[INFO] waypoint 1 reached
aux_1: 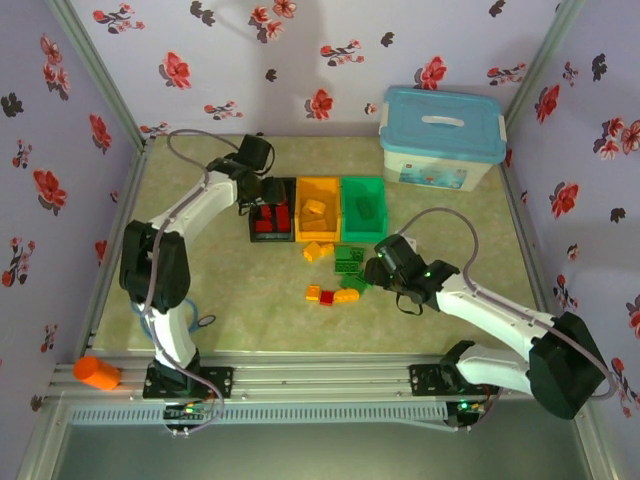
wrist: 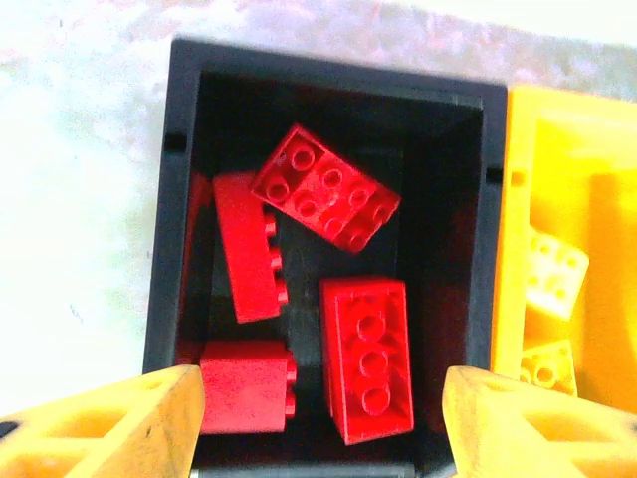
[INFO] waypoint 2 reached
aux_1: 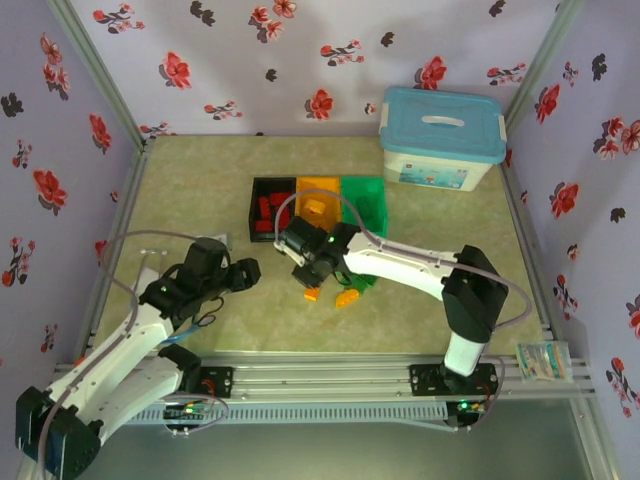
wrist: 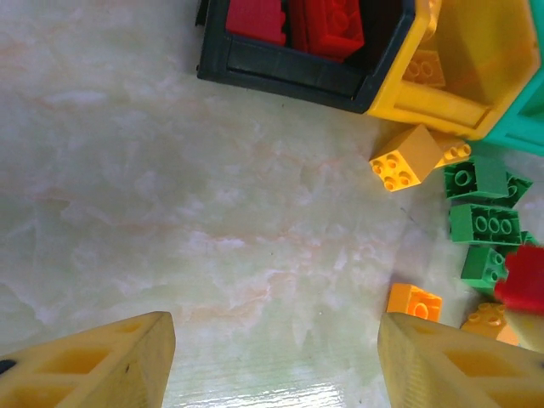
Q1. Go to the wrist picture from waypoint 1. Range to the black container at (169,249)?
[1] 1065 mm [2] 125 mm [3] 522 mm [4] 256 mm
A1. [2] 125 mm

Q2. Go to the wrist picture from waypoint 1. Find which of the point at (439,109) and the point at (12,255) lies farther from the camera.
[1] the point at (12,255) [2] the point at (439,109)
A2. [1] the point at (12,255)

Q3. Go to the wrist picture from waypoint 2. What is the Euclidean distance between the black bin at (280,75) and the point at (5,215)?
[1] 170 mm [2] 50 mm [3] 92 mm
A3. [1] 170 mm

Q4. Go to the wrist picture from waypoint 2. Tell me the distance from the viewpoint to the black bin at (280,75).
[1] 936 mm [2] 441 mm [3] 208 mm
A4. [3] 208 mm

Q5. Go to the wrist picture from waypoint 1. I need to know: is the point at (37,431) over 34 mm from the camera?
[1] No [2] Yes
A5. [2] Yes

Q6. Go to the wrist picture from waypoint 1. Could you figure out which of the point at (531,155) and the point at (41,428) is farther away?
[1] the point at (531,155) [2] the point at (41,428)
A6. [1] the point at (531,155)

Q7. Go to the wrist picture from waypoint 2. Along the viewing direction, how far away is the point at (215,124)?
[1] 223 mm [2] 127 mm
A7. [1] 223 mm

